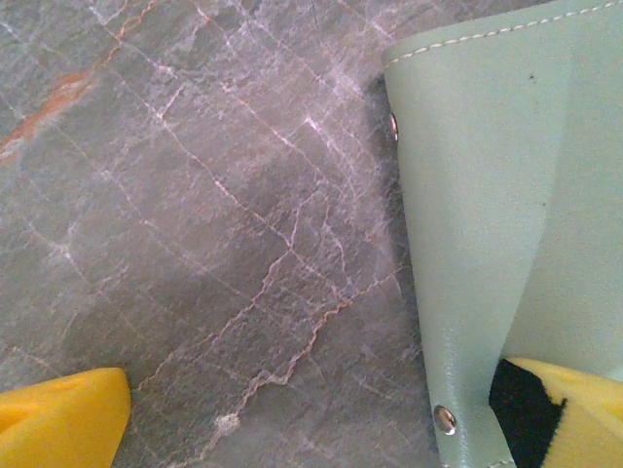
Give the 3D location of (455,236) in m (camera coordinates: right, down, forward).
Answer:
(0.032, 0.000, 0.083)

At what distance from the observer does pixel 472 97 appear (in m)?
0.08

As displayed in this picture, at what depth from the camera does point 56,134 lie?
90mm

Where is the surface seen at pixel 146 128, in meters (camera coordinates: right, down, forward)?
(-0.038, -0.025, 0.091)

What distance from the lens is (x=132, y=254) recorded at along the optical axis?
0.306 ft

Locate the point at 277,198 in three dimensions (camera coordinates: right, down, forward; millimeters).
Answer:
(-7, -9, 94)

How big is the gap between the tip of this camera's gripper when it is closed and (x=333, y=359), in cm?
0.8

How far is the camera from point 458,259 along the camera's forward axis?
0.08m

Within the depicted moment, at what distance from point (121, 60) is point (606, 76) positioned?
0.11 meters

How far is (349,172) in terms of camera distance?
0.311 feet

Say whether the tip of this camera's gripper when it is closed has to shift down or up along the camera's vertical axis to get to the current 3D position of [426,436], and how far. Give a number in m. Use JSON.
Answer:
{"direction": "down", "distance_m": 0.020}

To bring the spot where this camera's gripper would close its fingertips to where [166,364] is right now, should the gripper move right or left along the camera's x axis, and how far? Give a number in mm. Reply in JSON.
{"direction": "left", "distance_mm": 36}

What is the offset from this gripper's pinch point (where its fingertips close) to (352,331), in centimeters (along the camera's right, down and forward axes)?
(1.1, -1.0, 0.5)

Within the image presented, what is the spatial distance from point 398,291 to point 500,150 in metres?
0.04

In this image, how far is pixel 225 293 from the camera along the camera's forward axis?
9.5 cm

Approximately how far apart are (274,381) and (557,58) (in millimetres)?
99

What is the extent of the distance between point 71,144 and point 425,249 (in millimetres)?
86

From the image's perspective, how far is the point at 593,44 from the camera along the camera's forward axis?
8.2cm

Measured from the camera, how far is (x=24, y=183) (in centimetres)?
9.0

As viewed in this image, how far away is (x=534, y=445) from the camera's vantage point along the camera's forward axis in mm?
78

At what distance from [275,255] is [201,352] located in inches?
1.22

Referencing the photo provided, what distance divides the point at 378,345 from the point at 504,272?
3.6cm
